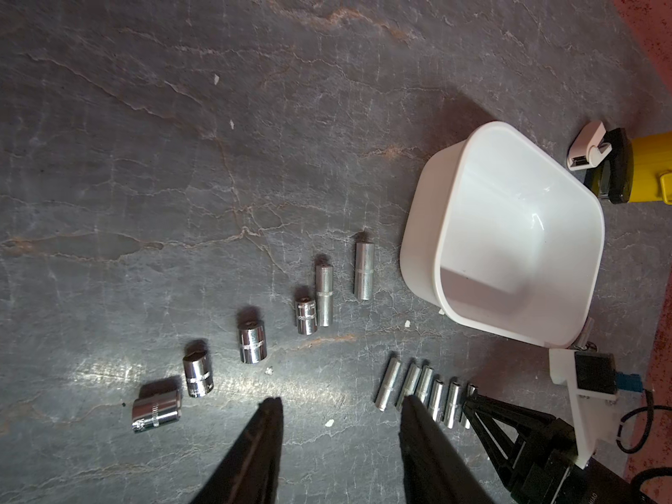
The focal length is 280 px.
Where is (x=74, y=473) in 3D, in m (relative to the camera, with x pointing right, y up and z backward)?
(-0.169, -0.135, -0.186)

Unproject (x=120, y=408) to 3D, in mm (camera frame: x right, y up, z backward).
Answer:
(-145, -99, -194)

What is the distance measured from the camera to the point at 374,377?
0.28 m

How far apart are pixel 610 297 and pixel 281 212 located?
584 mm

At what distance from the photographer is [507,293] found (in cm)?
35.2

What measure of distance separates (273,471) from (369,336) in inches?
7.70

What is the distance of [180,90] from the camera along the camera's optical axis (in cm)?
19.2

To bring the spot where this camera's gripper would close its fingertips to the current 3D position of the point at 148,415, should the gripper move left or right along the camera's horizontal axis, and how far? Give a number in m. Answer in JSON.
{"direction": "left", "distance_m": 0.123}

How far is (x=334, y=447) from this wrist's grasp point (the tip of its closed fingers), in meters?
0.21

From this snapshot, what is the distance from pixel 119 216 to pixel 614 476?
17.02 inches

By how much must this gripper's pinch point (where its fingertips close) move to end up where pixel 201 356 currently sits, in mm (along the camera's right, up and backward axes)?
(-97, -20, -107)

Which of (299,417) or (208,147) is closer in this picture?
(208,147)

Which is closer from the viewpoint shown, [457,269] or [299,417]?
[299,417]

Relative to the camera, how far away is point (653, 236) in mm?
530

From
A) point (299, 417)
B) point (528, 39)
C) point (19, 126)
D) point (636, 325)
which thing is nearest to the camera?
point (19, 126)

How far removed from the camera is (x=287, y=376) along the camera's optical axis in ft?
0.79

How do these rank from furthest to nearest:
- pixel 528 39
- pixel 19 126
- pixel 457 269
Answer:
pixel 528 39 → pixel 457 269 → pixel 19 126

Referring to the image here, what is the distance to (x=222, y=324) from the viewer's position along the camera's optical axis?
21.7 cm

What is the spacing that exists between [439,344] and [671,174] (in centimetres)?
38.5

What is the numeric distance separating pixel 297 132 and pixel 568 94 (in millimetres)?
394

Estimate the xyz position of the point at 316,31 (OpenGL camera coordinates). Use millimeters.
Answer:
(-16, 167, -228)

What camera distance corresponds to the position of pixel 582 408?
24.6 cm

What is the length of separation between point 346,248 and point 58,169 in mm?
199

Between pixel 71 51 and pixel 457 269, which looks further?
pixel 457 269

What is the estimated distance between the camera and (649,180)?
38.7 cm

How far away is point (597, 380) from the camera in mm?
244

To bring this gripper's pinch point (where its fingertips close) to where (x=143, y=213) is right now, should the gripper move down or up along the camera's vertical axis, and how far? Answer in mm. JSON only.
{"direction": "up", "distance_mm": 74}
